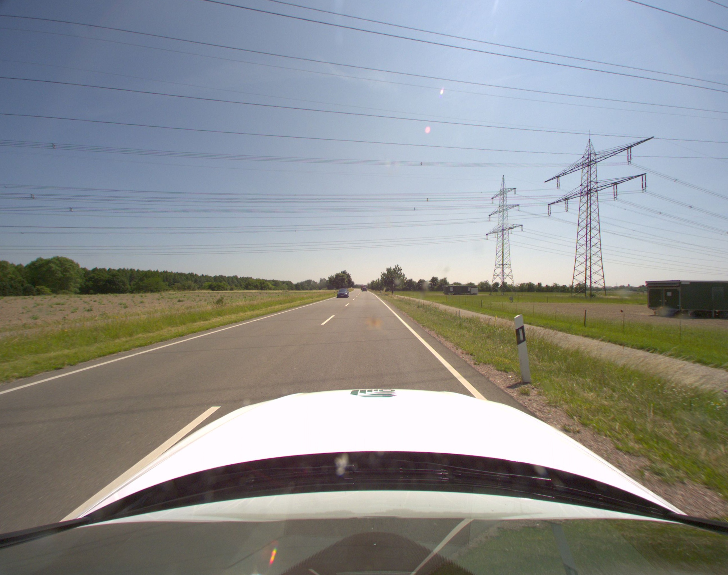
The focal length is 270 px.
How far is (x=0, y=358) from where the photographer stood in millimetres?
5925

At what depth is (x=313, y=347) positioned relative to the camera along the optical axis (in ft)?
23.5

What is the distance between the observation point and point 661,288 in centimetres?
2721

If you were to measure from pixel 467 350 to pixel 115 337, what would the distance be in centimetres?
1054

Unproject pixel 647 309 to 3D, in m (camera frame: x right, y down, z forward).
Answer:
(34.26, 2.90, 33.54)

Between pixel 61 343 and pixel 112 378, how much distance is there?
4277 millimetres

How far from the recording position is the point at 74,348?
7351 millimetres

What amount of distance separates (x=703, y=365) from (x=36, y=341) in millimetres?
19566

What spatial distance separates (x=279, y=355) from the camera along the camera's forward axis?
625cm

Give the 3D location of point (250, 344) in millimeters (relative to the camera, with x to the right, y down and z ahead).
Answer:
(-3322, 1618, 7664)

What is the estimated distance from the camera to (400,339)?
8015 mm

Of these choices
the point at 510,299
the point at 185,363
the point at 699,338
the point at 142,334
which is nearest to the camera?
the point at 185,363

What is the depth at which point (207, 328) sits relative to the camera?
1054cm

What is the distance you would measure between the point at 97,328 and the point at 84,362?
17.3 feet

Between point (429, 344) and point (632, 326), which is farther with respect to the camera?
point (632, 326)

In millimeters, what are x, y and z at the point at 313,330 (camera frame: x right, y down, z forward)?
(-2073, 1620, 10068)

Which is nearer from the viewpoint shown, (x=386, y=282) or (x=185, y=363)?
(x=185, y=363)

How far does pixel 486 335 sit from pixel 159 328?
39.1 ft

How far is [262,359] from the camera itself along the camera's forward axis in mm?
5973

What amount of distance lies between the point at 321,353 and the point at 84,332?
367 inches

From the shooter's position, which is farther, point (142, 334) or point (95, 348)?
point (142, 334)

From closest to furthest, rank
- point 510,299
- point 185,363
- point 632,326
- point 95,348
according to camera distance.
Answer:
point 185,363 → point 95,348 → point 632,326 → point 510,299

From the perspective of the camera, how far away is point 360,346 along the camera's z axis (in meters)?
7.07
